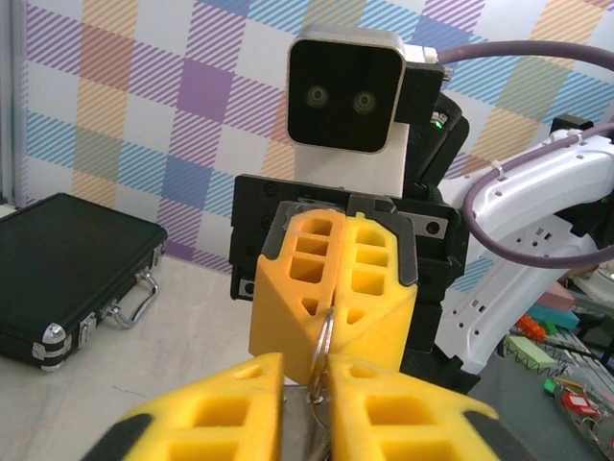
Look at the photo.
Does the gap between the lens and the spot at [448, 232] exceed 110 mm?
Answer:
yes
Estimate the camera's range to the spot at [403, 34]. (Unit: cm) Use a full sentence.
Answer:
The spot at [403, 34] sits 61 cm from the camera.
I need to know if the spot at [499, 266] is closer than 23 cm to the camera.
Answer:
no
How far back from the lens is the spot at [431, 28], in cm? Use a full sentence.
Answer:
The spot at [431, 28] appears at a camera distance of 60 cm.
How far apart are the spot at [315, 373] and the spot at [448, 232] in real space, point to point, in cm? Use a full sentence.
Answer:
A straight line from the spot at [315, 373] to the spot at [448, 232] would be 11 cm long.
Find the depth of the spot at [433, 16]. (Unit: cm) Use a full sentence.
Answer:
From the lens, the spot at [433, 16] is about 60 cm away.
